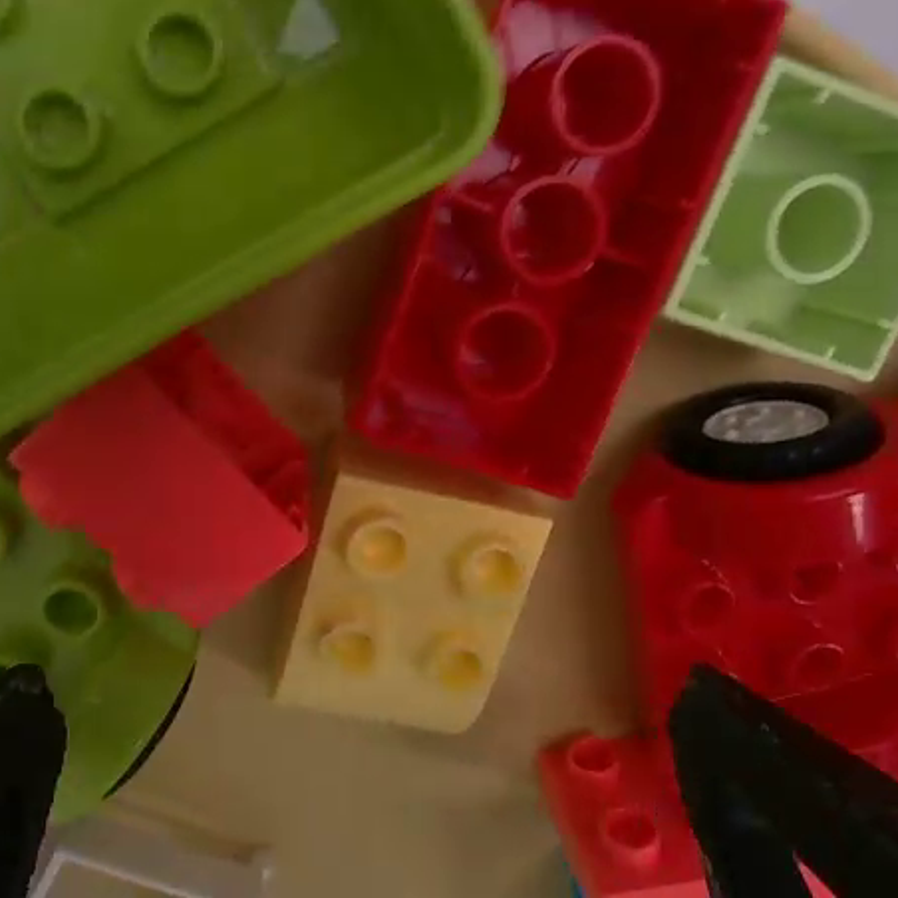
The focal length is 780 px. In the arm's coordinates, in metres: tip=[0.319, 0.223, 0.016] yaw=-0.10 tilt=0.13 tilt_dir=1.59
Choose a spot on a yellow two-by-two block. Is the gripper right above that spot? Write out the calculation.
Yellow two-by-two block: at (412, 604)
Going straight down, the gripper lands at: (362, 607)
Gap right in the picture ~ 0.007 m
Gap up in the picture ~ 0.001 m
Picture right, in the arm's axes = (cos(yaw), sin(yaw)) = (cos(-0.10), sin(-0.10)) = (0.995, -0.100)
Picture up, in the arm's axes = (-sin(yaw), cos(yaw)) = (0.100, 0.995)
Move = gap right * picture right + gap up * picture up = 0.007 * (0.995, -0.100) + 0.001 * (0.100, 0.995) = (0.007, 0.000) m
New position = tip + move = (0.319, 0.223) + (0.007, 0.000) = (0.326, 0.223) m
Distance to move = sqrt(0.007**2 + 0.000**2) = 0.007 m
Lined up (within 0.02 m)? 0.007 < 0.02, so yes
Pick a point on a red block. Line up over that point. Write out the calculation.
Red block: at (539, 245)
Going straight down, the gripper lands at: (362, 607)
Gap right in the picture ~ 0.023 m
Gap up in the picture ~ 0.054 m
Picture right, in the arm's axes = (cos(yaw), sin(yaw)) = (cos(-0.10), sin(-0.10)) = (0.995, -0.100)
Picture up, in the arm's axes = (-sin(yaw), cos(yaw)) = (0.100, 0.995)
Move = gap right * picture right + gap up * picture up = 0.023 * (0.995, -0.100) + 0.054 * (0.100, 0.995) = (0.028, 0.051) m
New position = tip + move = (0.319, 0.223) + (0.028, 0.051) = (0.347, 0.274) m
Distance to move = sqrt(0.028**2 + 0.051**2) = 0.058 m
Lined up before moving (within 0.02 m)? 0.058 >= 0.02, so no
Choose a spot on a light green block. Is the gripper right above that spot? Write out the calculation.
Light green block: at (817, 223)
Going straight down, the gripper lands at: (362, 607)
Gap right in the picture ~ 0.059 m
Gap up in the picture ~ 0.056 m
Picture right, in the arm's axes = (cos(yaw), sin(yaw)) = (cos(-0.10), sin(-0.10)) = (0.995, -0.100)
Picture up, in the arm's axes = (-sin(yaw), cos(yaw)) = (0.100, 0.995)
Move = gap right * picture right + gap up * picture up = 0.059 * (0.995, -0.100) + 0.056 * (0.100, 0.995) = (0.064, 0.050) m
New position = tip + move = (0.319, 0.223) + (0.064, 0.050) = (0.383, 0.273) m
Distance to move = sqrt(0.064**2 + 0.050**2) = 0.081 m
Lined up (within 0.02 m)? 0.081 >= 0.02, so no
